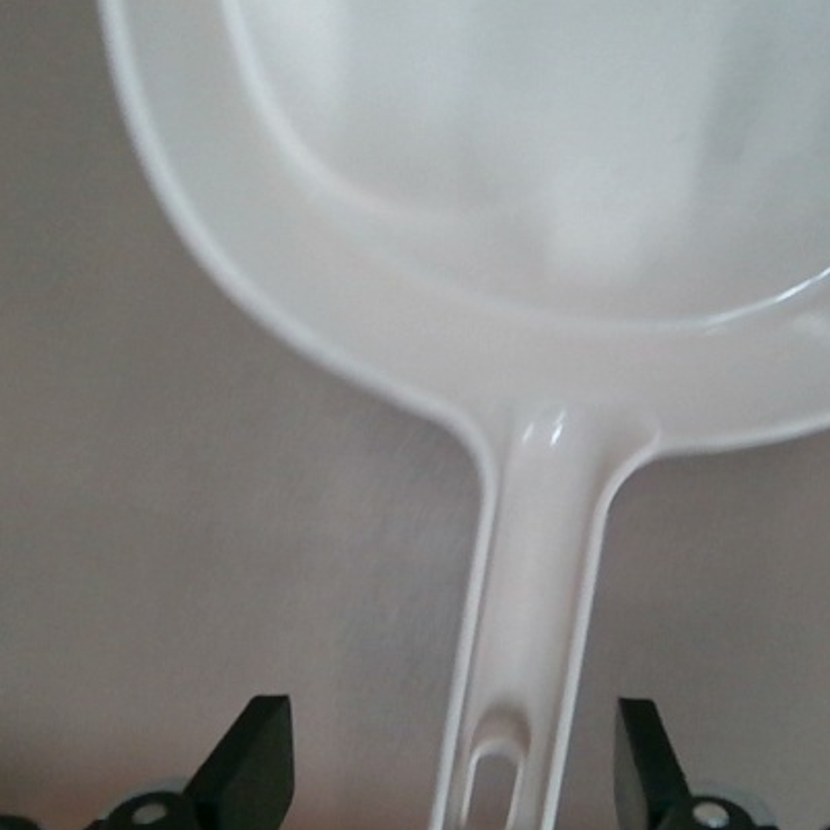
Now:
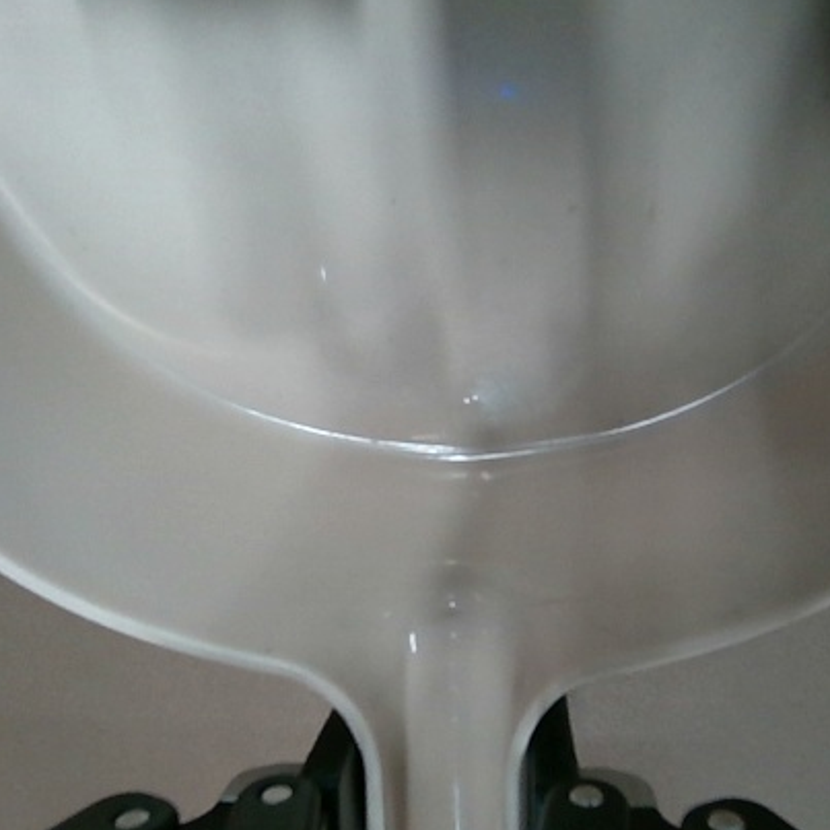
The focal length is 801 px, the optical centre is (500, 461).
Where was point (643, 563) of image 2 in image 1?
[776, 384]
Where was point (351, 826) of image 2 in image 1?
on the gripper
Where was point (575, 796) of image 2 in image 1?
on the gripper
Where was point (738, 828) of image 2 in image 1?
on the gripper
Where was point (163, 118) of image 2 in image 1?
out of view
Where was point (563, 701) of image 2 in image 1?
on the gripper
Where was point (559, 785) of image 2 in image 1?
on the gripper
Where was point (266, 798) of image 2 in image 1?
on the gripper
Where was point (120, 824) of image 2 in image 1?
on the gripper
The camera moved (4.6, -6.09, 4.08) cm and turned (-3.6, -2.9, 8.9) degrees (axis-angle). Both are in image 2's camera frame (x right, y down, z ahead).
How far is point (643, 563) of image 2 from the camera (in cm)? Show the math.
Same point in image 1: (776, 384)
Lens distortion: small
Without the rotation = (776, 384) rotated by (3.6, 2.9, -8.9) degrees = (805, 285)
Shift in y = 285 − 563 = -278 px
Pixels from centre = 285 − 461 = -176 px
Depth = (focal length × move down − pixels from centre × move ahead) / shift = (801 × (-6.09) − (-176) × 4.08) / (-278) = (-4878.09 − (-718.08)) / (-278) = -4160.01 / (-278) = 15.0 cm
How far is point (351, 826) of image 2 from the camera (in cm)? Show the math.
Same point in image 1: it moves with the camera, so can't triangulate
Depth ≈ 13.3 cm
